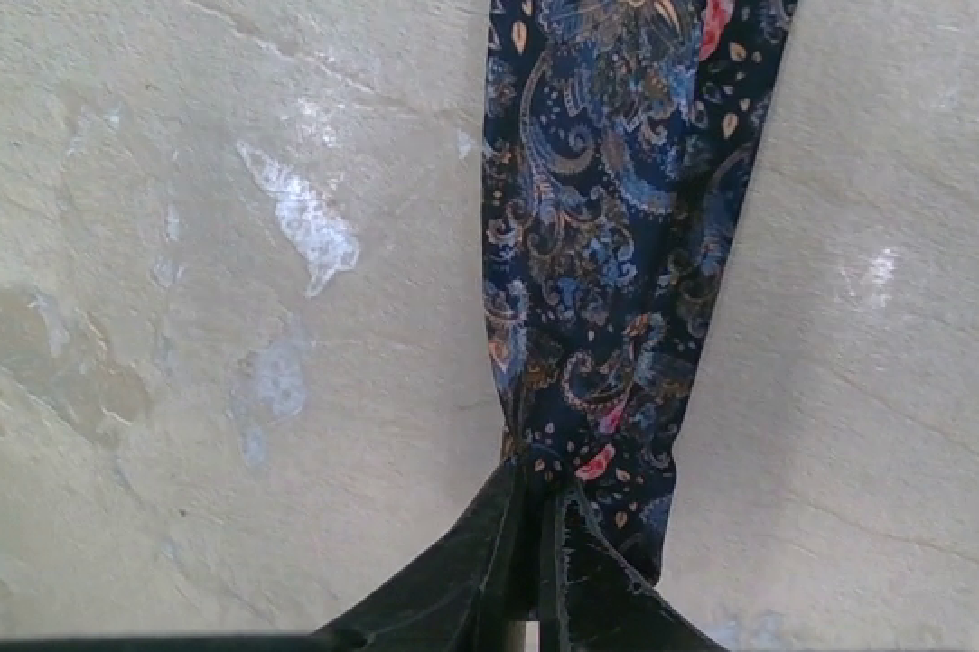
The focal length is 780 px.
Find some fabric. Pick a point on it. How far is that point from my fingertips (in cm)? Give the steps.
Where the fingertips would meet: at (540, 486), depth ≈ 14.8 cm
Fabric: at (640, 9), depth ≈ 11.8 cm
Ahead = object depth - fingertip depth = 11.8 - 14.8 = -3.0 cm
Right of the fingertips ≈ 1.7 cm
Down from the fingertips ≈ -7.7 cm
Distance = sqrt(ahead^2 + right^2 + down^2) = sqrt((-3.0)^2 + 1.7^2 + (-7.7)^2) = 8.4 cm
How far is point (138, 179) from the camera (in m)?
0.146
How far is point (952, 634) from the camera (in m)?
0.185
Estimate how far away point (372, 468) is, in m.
0.174
